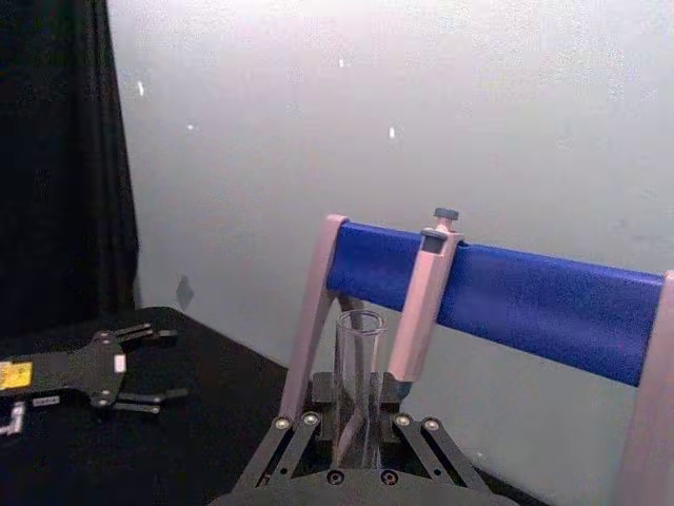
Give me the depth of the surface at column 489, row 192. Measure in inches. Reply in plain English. Looks like 16.5 inches.
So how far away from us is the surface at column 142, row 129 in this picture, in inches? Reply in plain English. 33.4 inches from the camera.
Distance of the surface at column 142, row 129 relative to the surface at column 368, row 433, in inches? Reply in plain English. Best guess: 34.5 inches.
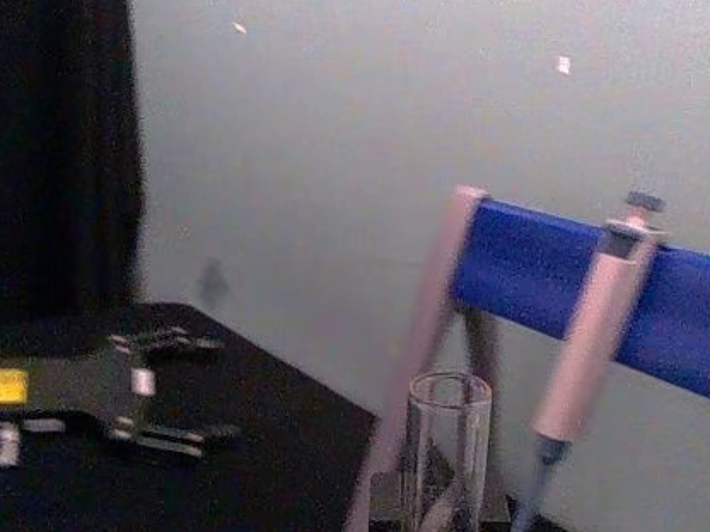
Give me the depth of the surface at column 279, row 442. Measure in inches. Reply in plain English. Looks like 24.7 inches.
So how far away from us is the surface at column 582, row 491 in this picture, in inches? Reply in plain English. 20.5 inches from the camera.
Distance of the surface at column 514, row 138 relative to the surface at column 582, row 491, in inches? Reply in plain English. Best guess: 11.4 inches.
